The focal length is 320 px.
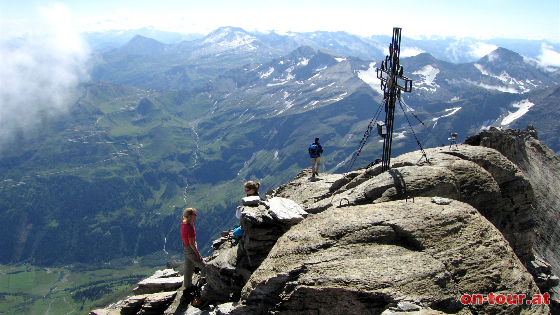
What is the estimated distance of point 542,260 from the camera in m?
23.8

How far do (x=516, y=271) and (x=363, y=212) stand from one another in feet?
20.6

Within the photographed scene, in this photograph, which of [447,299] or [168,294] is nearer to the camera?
[447,299]

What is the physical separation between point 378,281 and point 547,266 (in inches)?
757

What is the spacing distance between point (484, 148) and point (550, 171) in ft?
67.0

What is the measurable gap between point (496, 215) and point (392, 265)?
39.4 ft

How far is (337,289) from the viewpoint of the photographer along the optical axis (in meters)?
11.8

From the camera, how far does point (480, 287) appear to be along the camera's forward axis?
11.6 m

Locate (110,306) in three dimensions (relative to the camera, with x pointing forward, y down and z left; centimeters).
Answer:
(3147, 1471, 1676)

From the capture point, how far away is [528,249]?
2183cm

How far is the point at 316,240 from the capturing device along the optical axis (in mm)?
14242

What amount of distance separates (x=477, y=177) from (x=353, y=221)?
395 inches

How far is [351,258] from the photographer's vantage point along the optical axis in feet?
42.1

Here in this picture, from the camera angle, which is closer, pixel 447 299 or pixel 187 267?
pixel 447 299

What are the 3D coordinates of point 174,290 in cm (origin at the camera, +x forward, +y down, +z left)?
(2227, 935, 739)

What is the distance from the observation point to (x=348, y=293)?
11.6m

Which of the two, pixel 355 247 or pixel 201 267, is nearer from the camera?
pixel 355 247

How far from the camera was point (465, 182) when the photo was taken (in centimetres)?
1906

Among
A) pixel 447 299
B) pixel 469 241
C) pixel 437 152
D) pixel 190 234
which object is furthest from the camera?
pixel 437 152

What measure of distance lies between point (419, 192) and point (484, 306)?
7057 mm

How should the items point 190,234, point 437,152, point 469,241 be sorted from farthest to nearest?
point 437,152 → point 190,234 → point 469,241

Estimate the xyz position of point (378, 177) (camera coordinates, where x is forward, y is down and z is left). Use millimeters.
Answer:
(19422, 1239, -6033)

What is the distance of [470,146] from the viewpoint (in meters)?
23.4
